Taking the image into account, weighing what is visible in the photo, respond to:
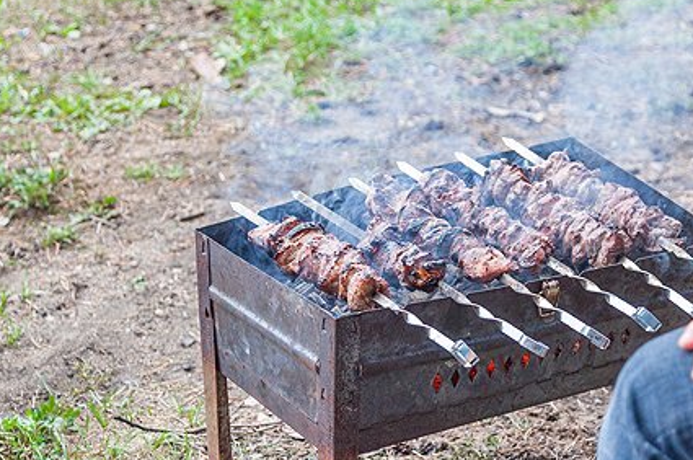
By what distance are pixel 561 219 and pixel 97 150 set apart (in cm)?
352

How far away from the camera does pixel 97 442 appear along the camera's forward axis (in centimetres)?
428

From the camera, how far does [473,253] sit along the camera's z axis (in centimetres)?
341

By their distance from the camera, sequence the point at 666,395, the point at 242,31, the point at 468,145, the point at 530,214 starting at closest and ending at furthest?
the point at 666,395 < the point at 530,214 < the point at 468,145 < the point at 242,31

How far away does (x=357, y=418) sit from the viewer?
3.23 meters

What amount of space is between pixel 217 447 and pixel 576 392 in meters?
1.14

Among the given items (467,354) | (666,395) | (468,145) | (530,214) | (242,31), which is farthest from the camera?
(242,31)

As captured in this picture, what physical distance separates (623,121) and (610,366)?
3.39m

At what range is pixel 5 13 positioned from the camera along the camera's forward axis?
26.0ft

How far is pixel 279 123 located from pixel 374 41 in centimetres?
118

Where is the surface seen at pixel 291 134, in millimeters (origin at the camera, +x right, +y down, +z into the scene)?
(-291, -502, 6554)

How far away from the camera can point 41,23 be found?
7.78m

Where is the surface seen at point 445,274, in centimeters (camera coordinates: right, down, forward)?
(27, 12, 338)

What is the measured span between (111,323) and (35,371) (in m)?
0.43

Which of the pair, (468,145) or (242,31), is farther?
(242,31)

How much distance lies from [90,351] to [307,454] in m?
1.11

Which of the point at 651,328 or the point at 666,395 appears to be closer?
the point at 666,395

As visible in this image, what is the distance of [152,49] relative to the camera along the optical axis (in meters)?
7.53

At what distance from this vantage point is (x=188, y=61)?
738 cm

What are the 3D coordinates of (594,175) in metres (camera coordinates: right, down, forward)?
(0.77, -0.17, 3.82)

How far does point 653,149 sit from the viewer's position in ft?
21.2

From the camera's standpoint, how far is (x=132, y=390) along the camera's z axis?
15.1ft

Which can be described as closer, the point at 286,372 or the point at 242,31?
the point at 286,372
